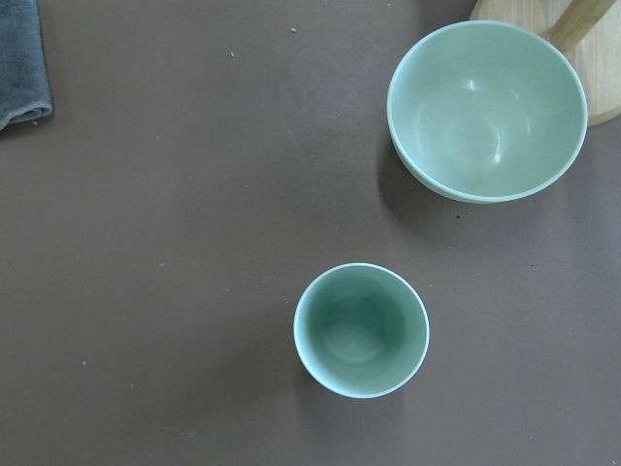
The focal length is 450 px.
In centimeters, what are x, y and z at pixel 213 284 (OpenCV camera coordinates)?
(-7.6, 4.2, 35.0)

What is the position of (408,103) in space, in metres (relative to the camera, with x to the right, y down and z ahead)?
(0.073, -0.097, 0.340)

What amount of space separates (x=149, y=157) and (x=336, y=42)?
0.611ft

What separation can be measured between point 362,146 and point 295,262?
0.360 feet

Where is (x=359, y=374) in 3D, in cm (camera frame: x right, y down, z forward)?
(3.2, 9.7, 30.4)

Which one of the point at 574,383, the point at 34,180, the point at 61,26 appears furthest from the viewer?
the point at 61,26

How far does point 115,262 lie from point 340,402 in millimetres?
206

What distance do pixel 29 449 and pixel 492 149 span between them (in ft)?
1.38

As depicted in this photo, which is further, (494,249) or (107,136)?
(107,136)

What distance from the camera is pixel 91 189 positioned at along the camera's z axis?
371 millimetres

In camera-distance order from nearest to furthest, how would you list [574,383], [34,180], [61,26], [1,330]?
1. [574,383]
2. [1,330]
3. [34,180]
4. [61,26]

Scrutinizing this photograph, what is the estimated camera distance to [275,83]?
1.252 feet

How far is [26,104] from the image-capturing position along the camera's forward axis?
373 millimetres

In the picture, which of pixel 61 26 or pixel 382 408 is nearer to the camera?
pixel 382 408

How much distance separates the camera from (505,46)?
1.070ft

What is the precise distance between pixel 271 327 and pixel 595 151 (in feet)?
0.95

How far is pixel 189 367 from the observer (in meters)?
0.34

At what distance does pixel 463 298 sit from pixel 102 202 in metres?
0.30

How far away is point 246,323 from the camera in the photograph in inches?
13.51

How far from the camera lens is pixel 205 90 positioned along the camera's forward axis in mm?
384

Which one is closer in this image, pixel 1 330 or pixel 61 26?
pixel 1 330

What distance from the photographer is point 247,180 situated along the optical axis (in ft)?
1.20

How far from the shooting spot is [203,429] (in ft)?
1.08
